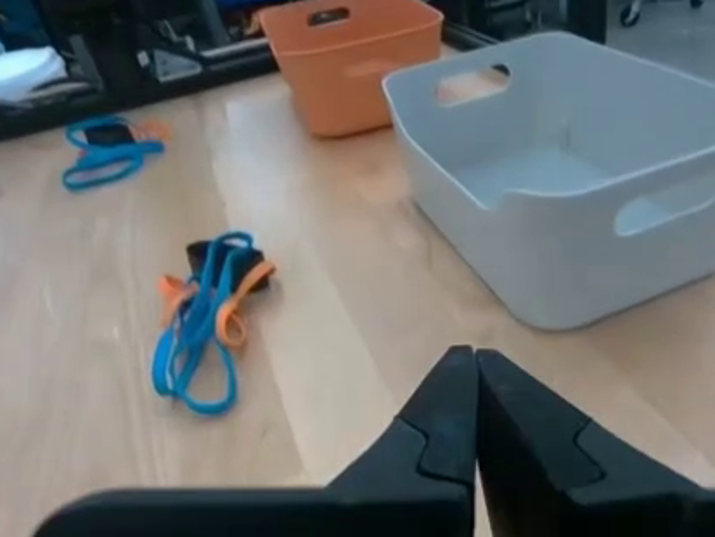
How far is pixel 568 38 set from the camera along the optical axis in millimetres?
361

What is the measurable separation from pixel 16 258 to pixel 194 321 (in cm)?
20.0

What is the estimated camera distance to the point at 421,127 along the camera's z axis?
1.252ft

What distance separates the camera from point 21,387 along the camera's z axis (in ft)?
1.02

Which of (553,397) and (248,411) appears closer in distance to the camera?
(553,397)

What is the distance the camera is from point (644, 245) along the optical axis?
0.24 meters

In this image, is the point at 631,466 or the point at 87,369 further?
the point at 87,369

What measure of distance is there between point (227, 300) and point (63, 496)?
11.2 centimetres

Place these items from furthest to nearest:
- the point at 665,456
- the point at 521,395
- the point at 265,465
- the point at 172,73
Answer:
1. the point at 172,73
2. the point at 265,465
3. the point at 665,456
4. the point at 521,395

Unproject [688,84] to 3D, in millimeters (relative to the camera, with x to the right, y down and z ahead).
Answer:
(175, -98, 278)

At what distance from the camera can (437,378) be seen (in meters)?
0.09

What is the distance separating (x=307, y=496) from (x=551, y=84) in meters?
0.40

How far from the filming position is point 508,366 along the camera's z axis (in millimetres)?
93

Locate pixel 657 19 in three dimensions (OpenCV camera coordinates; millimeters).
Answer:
(1884, -1566, 3334)

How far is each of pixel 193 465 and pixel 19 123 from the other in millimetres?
554

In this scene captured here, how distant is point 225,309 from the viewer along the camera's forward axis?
300 millimetres

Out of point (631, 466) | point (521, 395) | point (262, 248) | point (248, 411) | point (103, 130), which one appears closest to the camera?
point (631, 466)

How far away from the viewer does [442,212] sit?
0.32 metres

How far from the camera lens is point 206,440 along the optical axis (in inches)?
10.02

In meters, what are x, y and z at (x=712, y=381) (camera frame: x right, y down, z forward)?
(0.151, 0.048, 0.221)

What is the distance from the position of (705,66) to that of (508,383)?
3.24 meters

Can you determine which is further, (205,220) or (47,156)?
(47,156)

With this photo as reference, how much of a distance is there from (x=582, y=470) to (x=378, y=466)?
0.02 m
